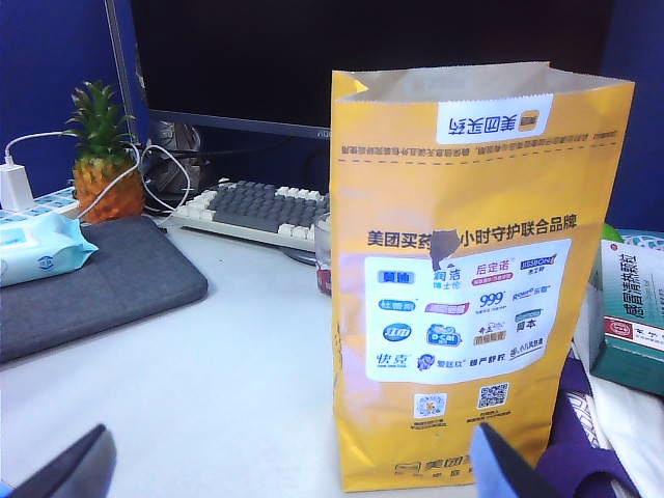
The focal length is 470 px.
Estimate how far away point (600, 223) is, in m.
0.261
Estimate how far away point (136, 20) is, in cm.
68.3
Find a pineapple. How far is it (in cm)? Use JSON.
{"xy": [102, 158], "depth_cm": 73.1}
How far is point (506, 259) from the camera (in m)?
0.257
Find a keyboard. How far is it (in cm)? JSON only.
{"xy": [266, 213], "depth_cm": 73.0}
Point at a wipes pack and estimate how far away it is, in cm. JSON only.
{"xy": [43, 246], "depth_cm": 57.9}
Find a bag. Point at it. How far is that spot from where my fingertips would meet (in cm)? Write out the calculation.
Where the fingertips would meet: pixel (293, 431), depth: about 9.6 cm
Bag: pixel (471, 178), depth: about 22.9 cm
Forward = object depth - fingertip depth = 22.9 - 9.6 = 13.3 cm
Right of the fingertips: about 7.4 cm
Down from the fingertips: about -7.0 cm
Total distance = sqrt(forward^2 + right^2 + down^2) = sqrt(13.3^2 + 7.4^2 + (-7.0)^2) = 16.8 cm
